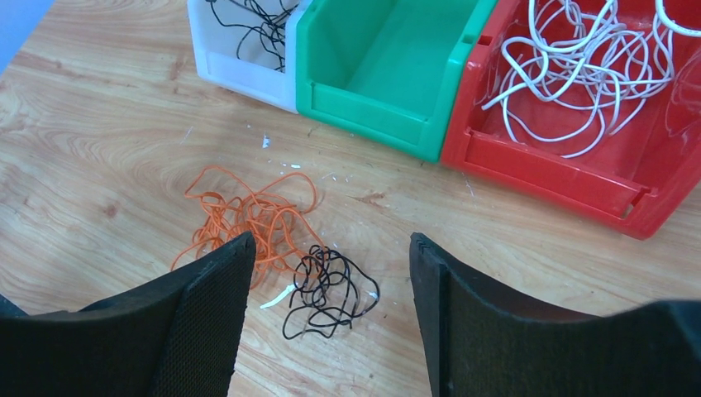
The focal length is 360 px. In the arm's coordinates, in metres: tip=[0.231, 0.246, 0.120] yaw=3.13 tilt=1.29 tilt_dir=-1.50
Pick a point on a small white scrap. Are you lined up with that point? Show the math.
Small white scrap: pixel (285, 293)
Where the gripper would land if it went straight down: (385, 285)
Offset right in the picture ~ -0.076 m
Offset up in the picture ~ -0.002 m
Picture right, in the arm's axes = (cos(yaw), sin(yaw)) = (cos(3.13), sin(3.13)) = (-1.000, 0.012)
Picture up, in the arm's axes = (-sin(yaw), cos(yaw)) = (-0.012, -1.000)
Move = offset right * picture right + offset up * picture up = -0.076 * (-1.000, 0.012) + (-0.002) * (-0.012, -1.000) = (0.076, 0.001) m
Goal = tip + move = (0.231, 0.246) + (0.076, 0.001) = (0.307, 0.247) m
Distance to move = sqrt(0.076**2 + 0.001**2) = 0.076 m
Lined up (within 0.02 m)? 0.076 >= 0.02, so no
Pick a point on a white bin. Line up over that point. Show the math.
White bin: pixel (246, 74)
Where the gripper would land if it went straight down: (385, 285)
Offset right in the picture ~ -0.103 m
Offset up in the picture ~ 0.173 m
Picture right, in the arm's axes = (cos(yaw), sin(yaw)) = (cos(3.13), sin(3.13)) = (-1.000, 0.012)
Picture up, in the arm's axes = (-sin(yaw), cos(yaw)) = (-0.012, -1.000)
Move = offset right * picture right + offset up * picture up = -0.103 * (-1.000, 0.012) + 0.173 * (-0.012, -1.000) = (0.101, -0.174) m
Goal = tip + move = (0.231, 0.246) + (0.101, -0.174) = (0.332, 0.072) m
Distance to move = sqrt(0.101**2 + (-0.174)**2) = 0.201 m
Lined up already (within 0.02 m)? 0.201 >= 0.02, so no
